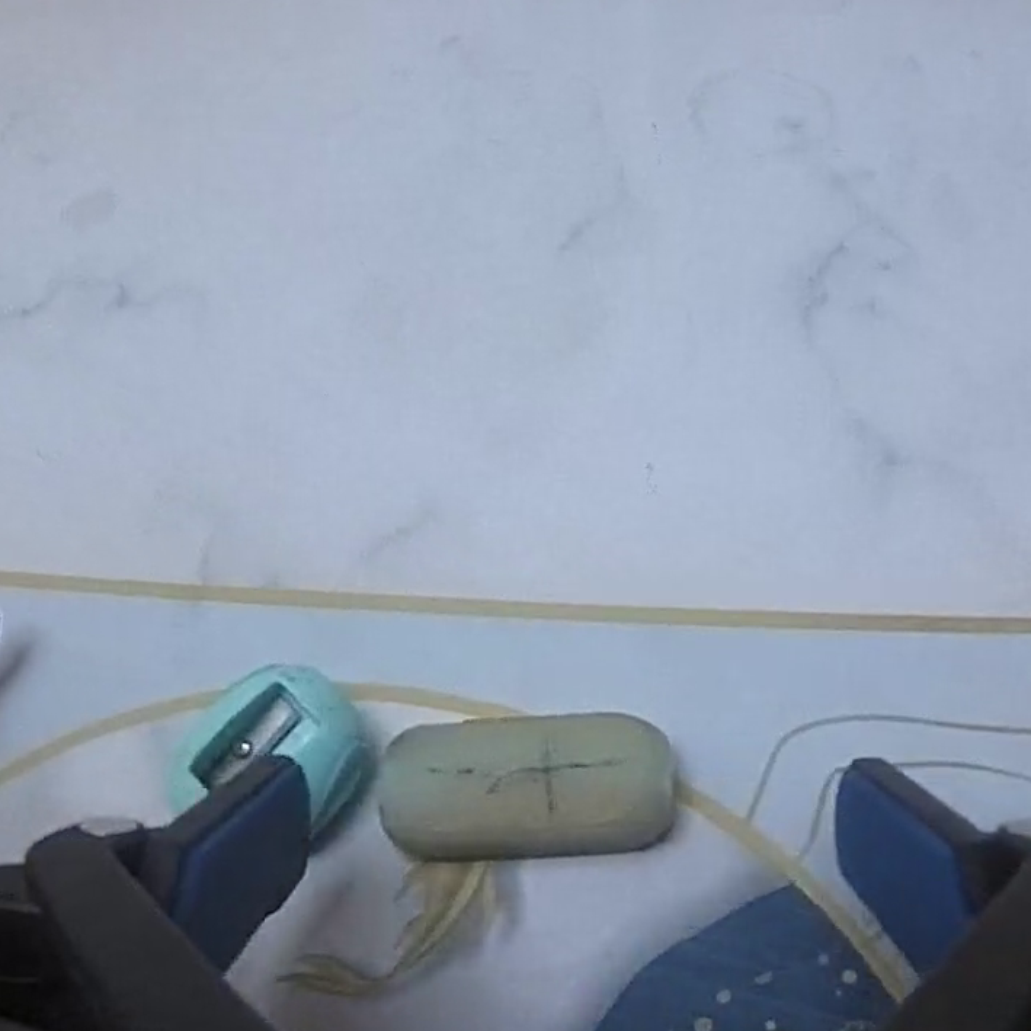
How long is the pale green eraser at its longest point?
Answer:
53 millimeters
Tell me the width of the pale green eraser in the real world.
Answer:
25 millimeters
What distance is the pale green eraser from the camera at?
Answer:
184 millimeters
